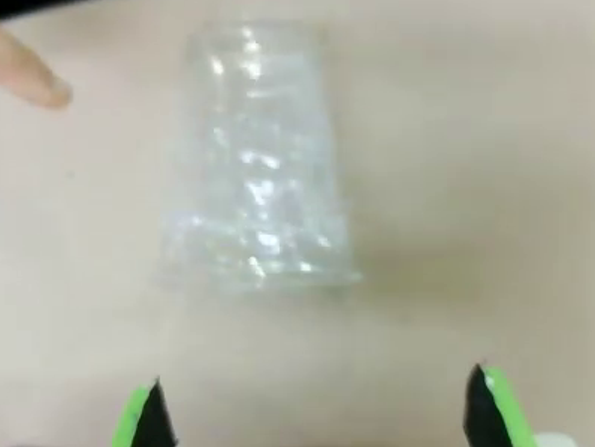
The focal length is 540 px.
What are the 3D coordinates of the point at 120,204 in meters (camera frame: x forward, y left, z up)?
(0.282, 0.094, 0.011)

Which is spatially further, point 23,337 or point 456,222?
point 23,337

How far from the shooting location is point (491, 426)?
0.391 ft

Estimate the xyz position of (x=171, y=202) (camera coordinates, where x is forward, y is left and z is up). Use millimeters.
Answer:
(278, 65, 11)

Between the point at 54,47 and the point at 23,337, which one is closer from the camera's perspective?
the point at 54,47

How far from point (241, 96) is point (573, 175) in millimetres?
170

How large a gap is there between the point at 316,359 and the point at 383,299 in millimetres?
48

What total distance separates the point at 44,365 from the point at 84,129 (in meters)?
0.146

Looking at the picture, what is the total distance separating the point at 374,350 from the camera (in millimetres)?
275

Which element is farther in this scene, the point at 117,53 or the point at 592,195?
the point at 117,53

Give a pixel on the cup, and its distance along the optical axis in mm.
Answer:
(257,160), 268 mm

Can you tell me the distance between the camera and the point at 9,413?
0.315 m

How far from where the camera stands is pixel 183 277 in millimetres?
283

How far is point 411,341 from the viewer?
27.1 centimetres

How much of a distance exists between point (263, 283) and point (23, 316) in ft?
0.504

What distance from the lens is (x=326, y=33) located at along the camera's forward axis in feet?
0.837

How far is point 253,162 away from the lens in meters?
0.269

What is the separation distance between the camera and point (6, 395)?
0.313 metres
